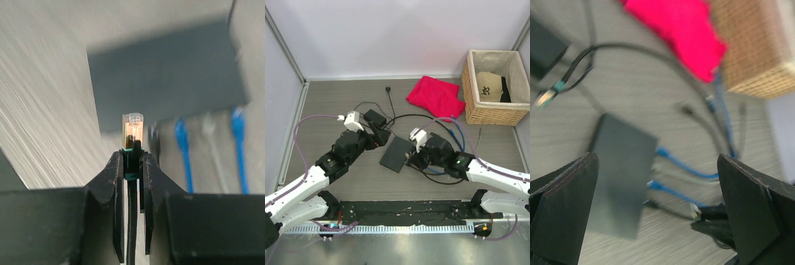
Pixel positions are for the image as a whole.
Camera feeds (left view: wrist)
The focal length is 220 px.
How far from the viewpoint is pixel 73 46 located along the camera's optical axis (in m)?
0.280

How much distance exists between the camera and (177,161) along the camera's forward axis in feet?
0.794

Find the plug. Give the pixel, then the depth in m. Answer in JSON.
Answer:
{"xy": [133, 128], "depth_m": 0.140}

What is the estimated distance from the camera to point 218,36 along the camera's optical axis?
221 mm

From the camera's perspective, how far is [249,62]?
0.777 feet

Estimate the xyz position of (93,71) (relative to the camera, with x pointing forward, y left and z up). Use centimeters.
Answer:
(24.4, 4.4, 6.8)

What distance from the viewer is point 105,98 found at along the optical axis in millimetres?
239

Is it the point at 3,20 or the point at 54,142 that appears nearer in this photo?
the point at 54,142

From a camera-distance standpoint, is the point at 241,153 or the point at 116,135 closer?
the point at 241,153

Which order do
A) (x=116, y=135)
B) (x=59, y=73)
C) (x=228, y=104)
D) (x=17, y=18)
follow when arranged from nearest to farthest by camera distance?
(x=228, y=104) → (x=116, y=135) → (x=59, y=73) → (x=17, y=18)

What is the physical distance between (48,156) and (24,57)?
0.138 m

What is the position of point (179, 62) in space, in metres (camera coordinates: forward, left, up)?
(0.226, -0.049, 0.074)

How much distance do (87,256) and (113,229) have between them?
21 millimetres

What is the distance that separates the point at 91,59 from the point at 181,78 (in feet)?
0.342

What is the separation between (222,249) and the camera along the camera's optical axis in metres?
0.029

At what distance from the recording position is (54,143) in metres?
0.272

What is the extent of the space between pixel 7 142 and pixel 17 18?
6.71 inches

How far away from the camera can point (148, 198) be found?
0.245 feet
